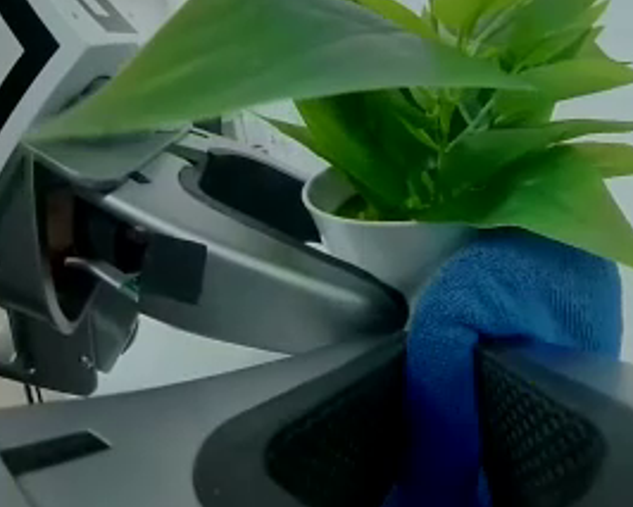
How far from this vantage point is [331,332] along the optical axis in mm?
113

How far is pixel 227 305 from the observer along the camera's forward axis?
0.116 metres

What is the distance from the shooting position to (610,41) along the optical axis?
1.481 feet

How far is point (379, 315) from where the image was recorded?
112mm

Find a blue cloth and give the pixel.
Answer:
(465, 377)

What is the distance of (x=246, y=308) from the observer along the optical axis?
115mm

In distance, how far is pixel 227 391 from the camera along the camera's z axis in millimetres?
94
